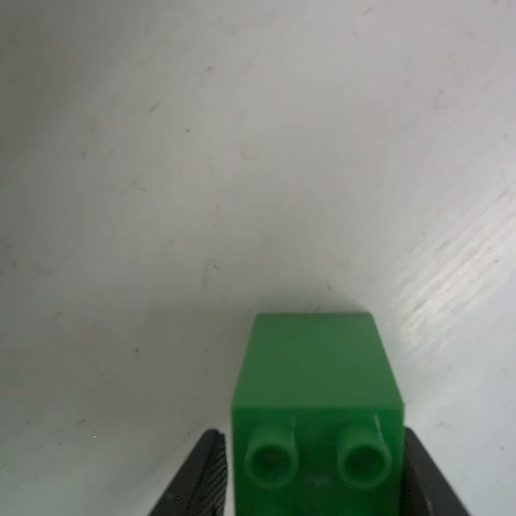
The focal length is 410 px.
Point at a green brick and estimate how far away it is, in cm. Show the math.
Position in the image: (318, 413)
Opposite edges: (233, 441), (402, 441)
Apparent size = 402 − 233 = 169 px
Physical size ≈ 3.2 cm
Depth = focal length × physical size / apparent size = 410 × 3.2 / 169 = 7.8 cm
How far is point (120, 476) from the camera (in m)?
0.120
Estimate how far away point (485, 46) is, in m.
0.096
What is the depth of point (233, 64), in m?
0.097
